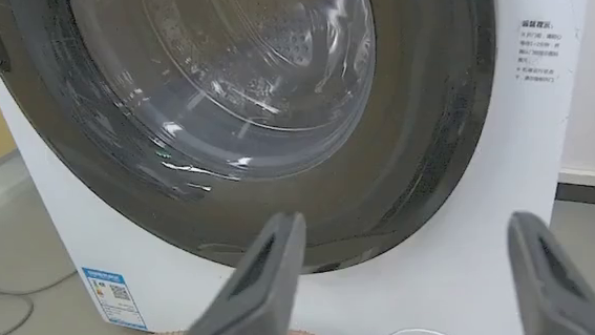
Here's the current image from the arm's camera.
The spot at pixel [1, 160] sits 1281 mm from the camera.
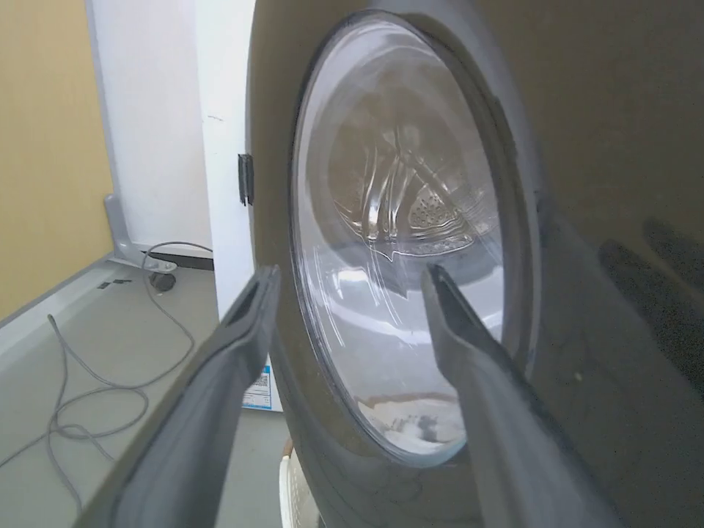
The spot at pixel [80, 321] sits 915 mm from the camera.
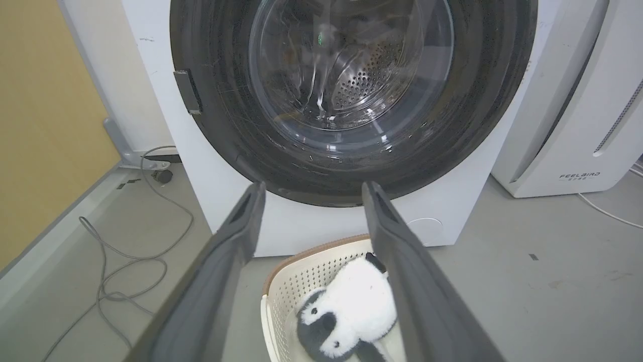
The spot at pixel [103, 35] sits 778 mm from the camera.
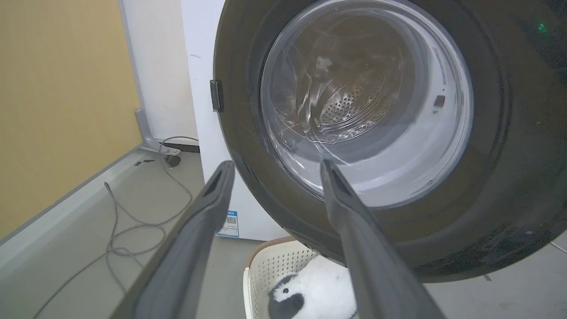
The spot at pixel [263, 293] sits 523 mm from the camera.
